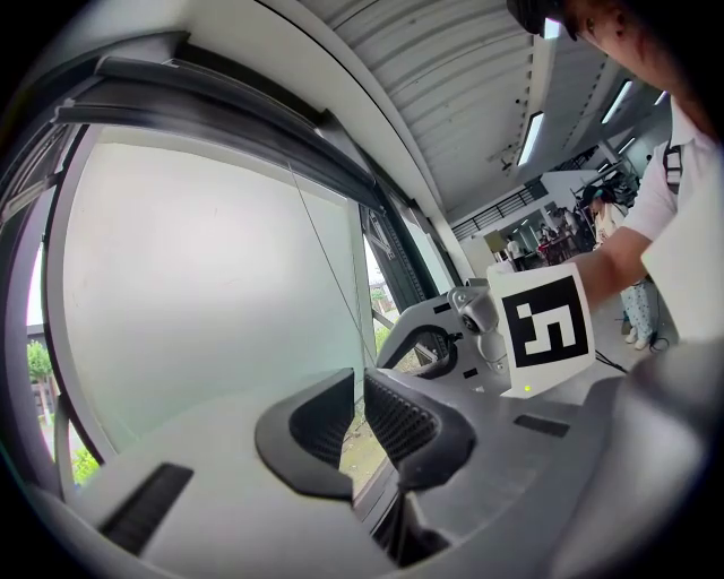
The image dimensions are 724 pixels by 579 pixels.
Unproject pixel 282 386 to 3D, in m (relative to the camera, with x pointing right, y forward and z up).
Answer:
(-0.194, 0.368, -0.244)

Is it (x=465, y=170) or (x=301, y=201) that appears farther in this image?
(x=465, y=170)

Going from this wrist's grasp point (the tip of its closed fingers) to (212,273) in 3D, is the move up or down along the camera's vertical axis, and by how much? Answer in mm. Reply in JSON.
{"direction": "up", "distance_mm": 82}

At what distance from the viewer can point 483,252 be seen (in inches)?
99.19

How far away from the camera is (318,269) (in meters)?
0.510

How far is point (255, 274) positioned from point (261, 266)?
26mm

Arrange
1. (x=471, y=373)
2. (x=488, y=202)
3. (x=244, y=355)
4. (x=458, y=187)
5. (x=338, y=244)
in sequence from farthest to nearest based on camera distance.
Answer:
1. (x=488, y=202)
2. (x=458, y=187)
3. (x=338, y=244)
4. (x=244, y=355)
5. (x=471, y=373)

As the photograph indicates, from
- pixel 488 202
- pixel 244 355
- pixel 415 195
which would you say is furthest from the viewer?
pixel 488 202

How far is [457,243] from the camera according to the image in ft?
9.128

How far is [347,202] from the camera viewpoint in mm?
651

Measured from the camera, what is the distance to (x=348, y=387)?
0.307 feet

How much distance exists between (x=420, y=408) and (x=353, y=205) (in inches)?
27.77

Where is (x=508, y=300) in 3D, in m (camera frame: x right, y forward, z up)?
(0.099, 0.094, -0.008)

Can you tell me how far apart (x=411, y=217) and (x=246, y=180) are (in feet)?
6.945

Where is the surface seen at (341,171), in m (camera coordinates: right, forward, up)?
(-0.062, 0.484, 0.374)

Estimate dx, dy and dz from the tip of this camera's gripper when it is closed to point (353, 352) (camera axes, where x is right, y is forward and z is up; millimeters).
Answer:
(-34, 510, -190)

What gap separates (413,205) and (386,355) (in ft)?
8.170

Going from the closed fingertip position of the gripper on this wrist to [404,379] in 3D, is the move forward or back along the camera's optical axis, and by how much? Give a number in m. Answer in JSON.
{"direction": "back", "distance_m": 0.023}

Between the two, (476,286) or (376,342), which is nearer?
(476,286)

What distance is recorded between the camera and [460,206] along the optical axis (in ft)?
11.231

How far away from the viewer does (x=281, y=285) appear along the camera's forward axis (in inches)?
15.79

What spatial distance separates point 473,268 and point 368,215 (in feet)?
9.126

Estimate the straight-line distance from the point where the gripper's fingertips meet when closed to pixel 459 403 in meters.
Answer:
0.063

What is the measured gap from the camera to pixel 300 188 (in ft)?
1.496

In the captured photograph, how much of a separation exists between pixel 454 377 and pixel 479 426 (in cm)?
11.0

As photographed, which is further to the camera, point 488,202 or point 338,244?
point 488,202

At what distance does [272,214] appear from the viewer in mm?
384
